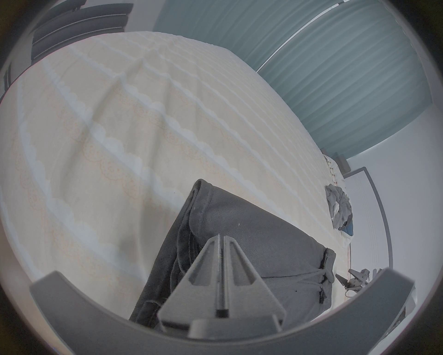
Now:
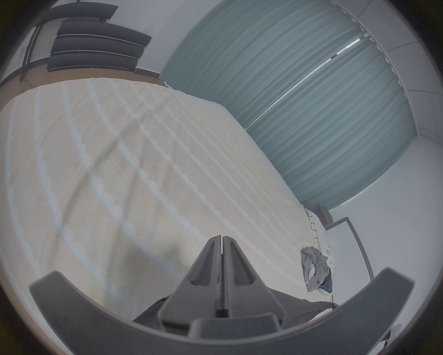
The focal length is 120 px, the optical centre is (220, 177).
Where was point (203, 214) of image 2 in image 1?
[239, 122]
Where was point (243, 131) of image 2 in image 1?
[256, 73]
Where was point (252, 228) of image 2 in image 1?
[283, 148]
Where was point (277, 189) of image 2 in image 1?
[297, 127]
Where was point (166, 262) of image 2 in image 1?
[215, 156]
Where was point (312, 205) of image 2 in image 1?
[329, 153]
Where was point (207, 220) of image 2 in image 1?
[244, 128]
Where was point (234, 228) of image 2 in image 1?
[269, 142]
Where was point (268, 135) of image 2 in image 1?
[282, 77]
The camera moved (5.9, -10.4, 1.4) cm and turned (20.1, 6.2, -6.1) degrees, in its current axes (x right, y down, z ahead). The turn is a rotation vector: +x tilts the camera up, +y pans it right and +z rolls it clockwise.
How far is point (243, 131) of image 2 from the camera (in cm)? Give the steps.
In image 1: (256, 73)
Lens distortion: too large to triangulate
Estimated depth ≈ 107.3 cm
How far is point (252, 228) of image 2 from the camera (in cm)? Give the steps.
In image 1: (283, 148)
Lens distortion: too large to triangulate
Estimated depth ≈ 34.4 cm
